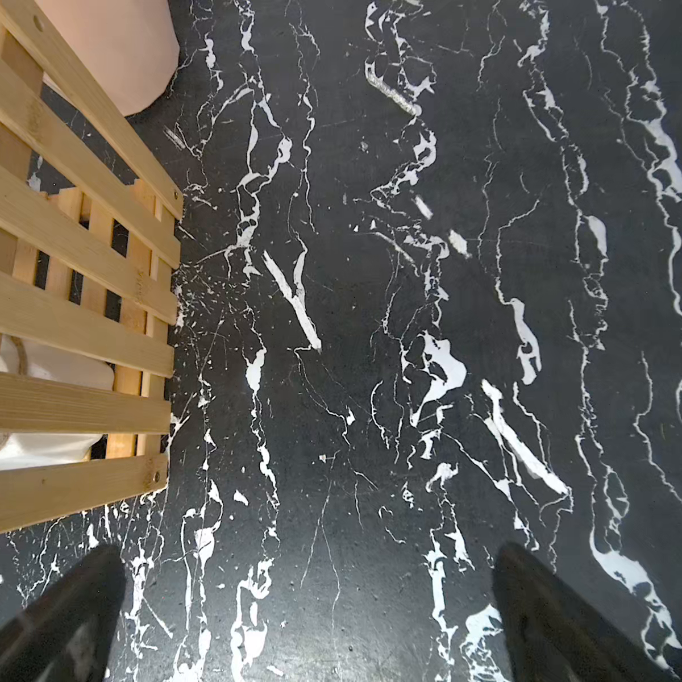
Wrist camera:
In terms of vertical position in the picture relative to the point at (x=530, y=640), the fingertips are further up.
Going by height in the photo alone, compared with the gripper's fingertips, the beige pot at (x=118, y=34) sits higher.
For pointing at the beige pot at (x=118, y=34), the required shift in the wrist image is up.
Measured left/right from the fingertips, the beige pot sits 0.13 m left.
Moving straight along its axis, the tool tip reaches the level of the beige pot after 0.26 m.
